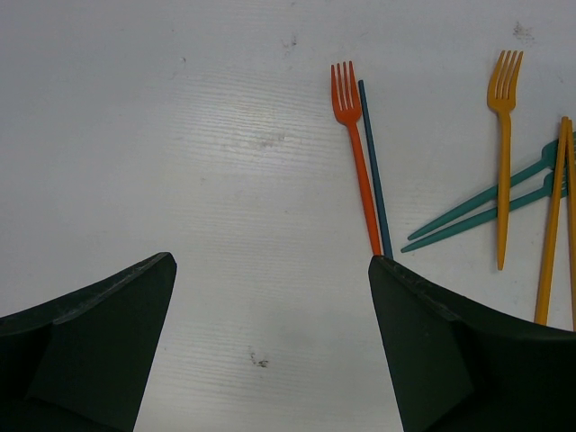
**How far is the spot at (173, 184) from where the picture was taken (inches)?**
Looks like 11.9 inches.

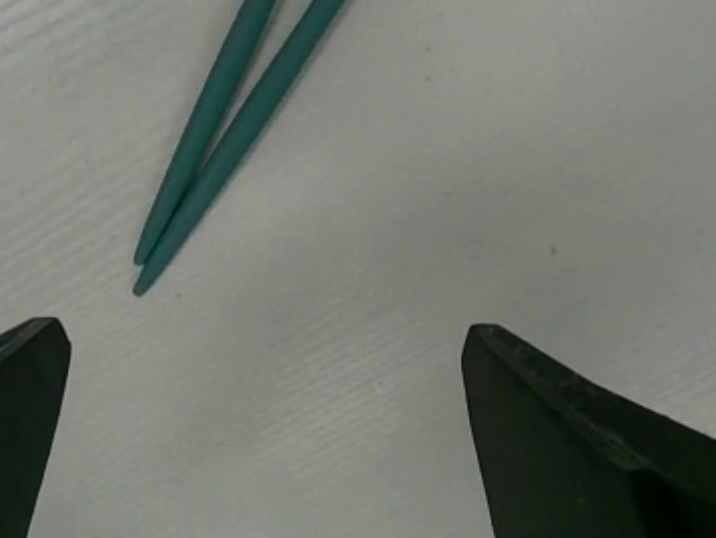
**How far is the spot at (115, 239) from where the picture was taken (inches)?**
Looks like 9.1 inches.

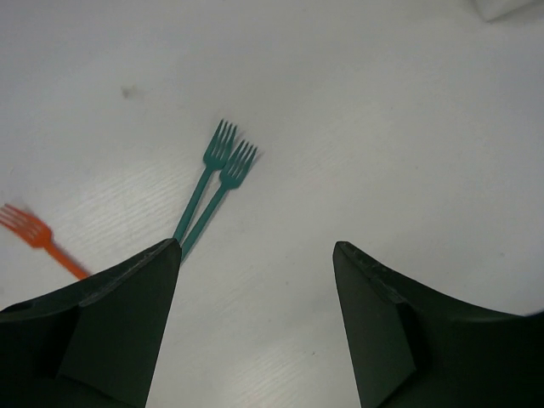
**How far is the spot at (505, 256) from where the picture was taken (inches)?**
Looks like 13.5 inches.

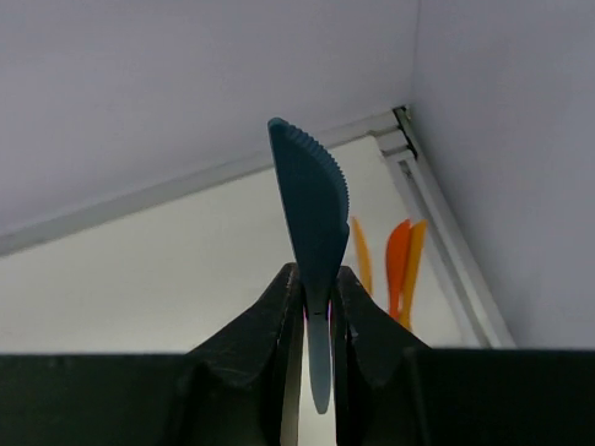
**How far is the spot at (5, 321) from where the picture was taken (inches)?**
Looks like 20.2 inches.

